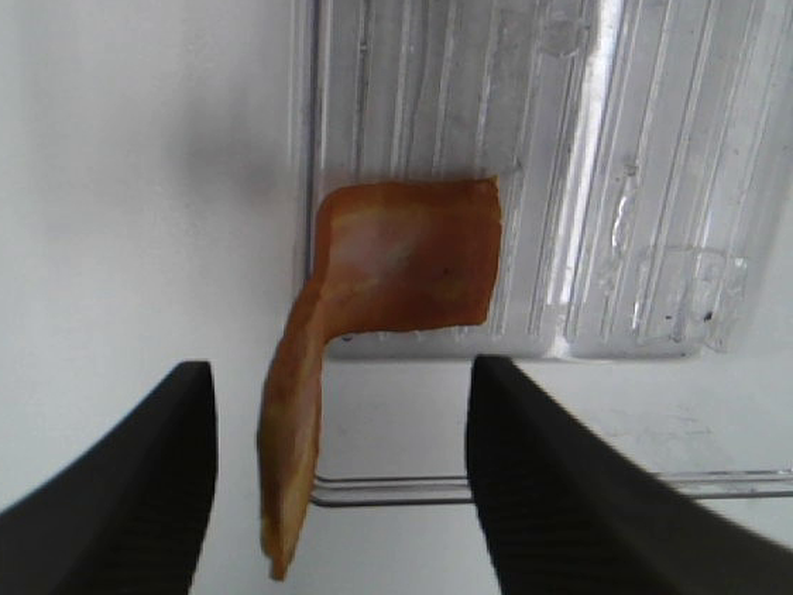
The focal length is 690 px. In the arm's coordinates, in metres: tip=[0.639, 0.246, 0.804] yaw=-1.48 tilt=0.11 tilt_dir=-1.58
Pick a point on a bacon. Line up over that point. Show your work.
Bacon: at (405, 258)
Where the gripper would land: (306, 250)
Error right in the picture ≈ 0.027 m
Error up in the picture ≈ -0.002 m
Picture right, in the arm's axes = (cos(yaw), sin(yaw)) = (cos(-1.48), sin(-1.48)) = (0.091, -0.996)
Picture up, in the arm's axes = (-sin(yaw), cos(yaw)) = (0.996, 0.091)
Move = error right × picture right + error up × picture up = 0.027 × (0.091, -0.996) + (-0.002) × (0.996, 0.091) = (0.000, -0.027) m
New position = tip + move = (0.639, 0.246) + (0.000, -0.027) = (0.639, 0.219) m
Distance to move = √(0.000² + (-0.027)²) = 0.027 m
Lined up to begin with (within 0.02 m)? 0.027 ≥ 0.02, so no
